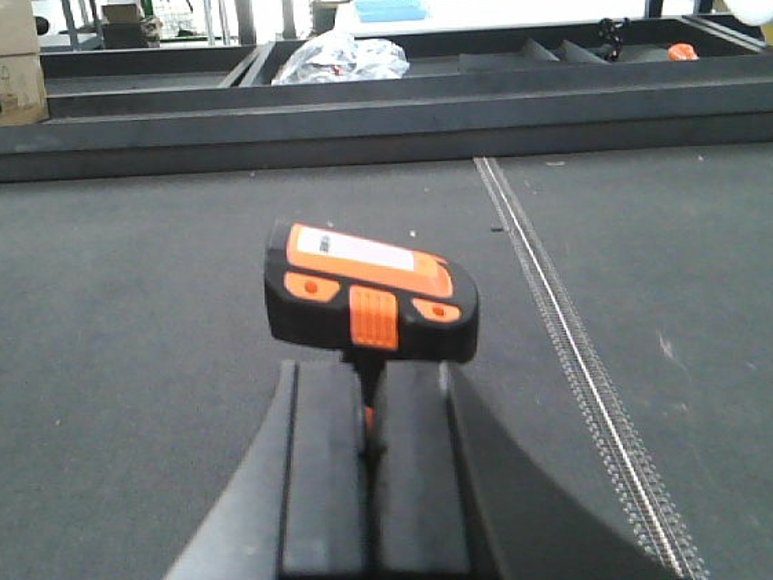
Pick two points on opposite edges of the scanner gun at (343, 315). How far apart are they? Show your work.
True span ≈ 9.6 cm
Edges: (266, 297), (475, 347)
Apparent span = √((475 − 266)² + (347 − 297)²) = 215 px
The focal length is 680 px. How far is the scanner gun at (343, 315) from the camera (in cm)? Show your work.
Depth = focal length × true span ÷ apparent span = 680 × 9.6 ÷ 215 = 30.4 cm
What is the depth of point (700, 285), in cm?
58.9
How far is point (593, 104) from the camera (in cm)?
85.9
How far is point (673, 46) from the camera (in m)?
1.786
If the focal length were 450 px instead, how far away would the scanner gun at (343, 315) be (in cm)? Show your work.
Depth = focal length × true span ÷ apparent span = 450 × 9.6 ÷ 215 = 20.1 cm
